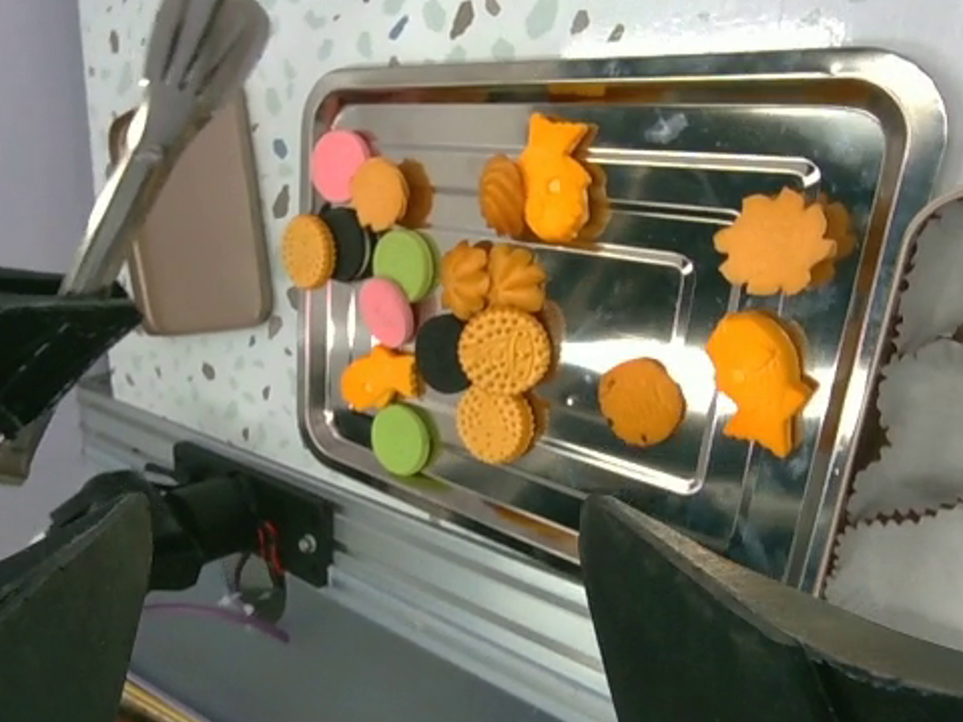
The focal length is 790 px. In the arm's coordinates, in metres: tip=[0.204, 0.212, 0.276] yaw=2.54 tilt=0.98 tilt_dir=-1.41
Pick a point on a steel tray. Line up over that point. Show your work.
Steel tray: pixel (697, 131)
Where the gripper would land: (819, 363)
Offset right in the picture ~ -0.060 m
Offset up in the picture ~ 0.097 m
Picture right, in the arm's axes = (cos(yaw), sin(yaw)) = (cos(2.54), sin(2.54)) = (-0.824, 0.566)
Picture up, in the arm's axes = (-sin(yaw), cos(yaw)) = (-0.566, -0.824)
Move = offset right * picture right + offset up * picture up = -0.060 * (-0.824, 0.566) + 0.097 * (-0.566, -0.824) = (-0.005, -0.114) m
Goal = tip + move = (0.204, 0.212) + (-0.005, -0.114) = (0.199, 0.098) m
Distance to move = sqrt((-0.005)**2 + (-0.114)**2) = 0.114 m
Lined up before the move (within 0.02 m)? 0.114 >= 0.02, so no
